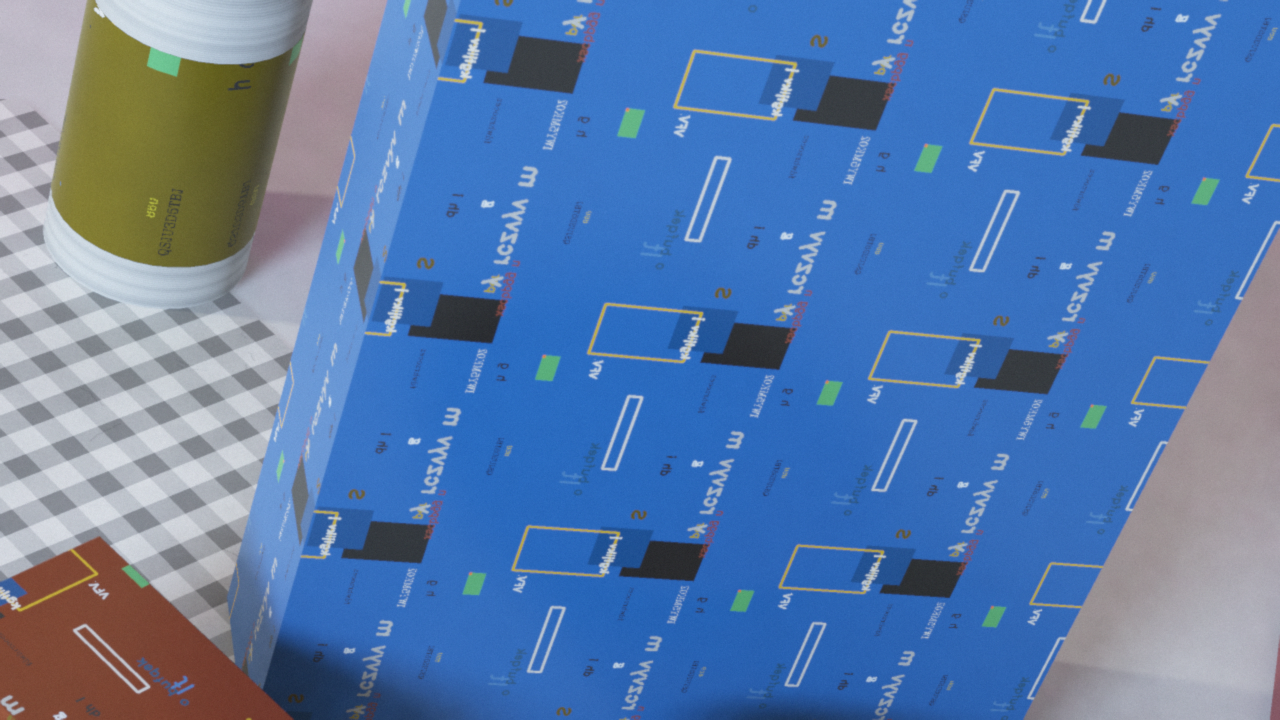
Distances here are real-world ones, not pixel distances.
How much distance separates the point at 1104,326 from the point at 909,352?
0.05 meters

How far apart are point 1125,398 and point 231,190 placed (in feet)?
0.85

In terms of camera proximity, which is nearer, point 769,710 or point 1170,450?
point 769,710

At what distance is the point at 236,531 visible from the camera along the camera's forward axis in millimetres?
752

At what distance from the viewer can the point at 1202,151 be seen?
0.63 meters

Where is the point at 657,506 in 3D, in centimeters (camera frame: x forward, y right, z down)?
(66.7, 0.4, 3.4)

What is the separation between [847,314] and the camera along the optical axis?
0.64 meters

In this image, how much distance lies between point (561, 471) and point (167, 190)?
0.19m

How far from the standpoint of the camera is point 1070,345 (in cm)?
65.8

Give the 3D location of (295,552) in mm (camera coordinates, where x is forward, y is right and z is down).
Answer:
(661, -78, 44)

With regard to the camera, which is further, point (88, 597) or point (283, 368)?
point (283, 368)

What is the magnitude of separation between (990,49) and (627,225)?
8.4cm

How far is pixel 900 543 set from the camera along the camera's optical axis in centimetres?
69.1

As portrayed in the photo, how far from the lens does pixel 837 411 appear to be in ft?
2.16

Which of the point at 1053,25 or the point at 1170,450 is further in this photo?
the point at 1170,450

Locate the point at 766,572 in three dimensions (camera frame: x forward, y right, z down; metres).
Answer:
(0.689, 0.030, 0.050)

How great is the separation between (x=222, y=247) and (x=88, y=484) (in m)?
0.09

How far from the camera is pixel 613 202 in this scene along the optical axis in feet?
1.99

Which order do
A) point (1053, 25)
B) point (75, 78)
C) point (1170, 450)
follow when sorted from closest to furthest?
point (1053, 25) → point (75, 78) → point (1170, 450)

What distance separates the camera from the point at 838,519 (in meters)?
0.68

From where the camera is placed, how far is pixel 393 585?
667 millimetres

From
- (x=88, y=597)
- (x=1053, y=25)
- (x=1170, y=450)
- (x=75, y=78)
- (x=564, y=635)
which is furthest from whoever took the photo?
(x=1170, y=450)

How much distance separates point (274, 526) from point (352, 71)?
27.8 centimetres
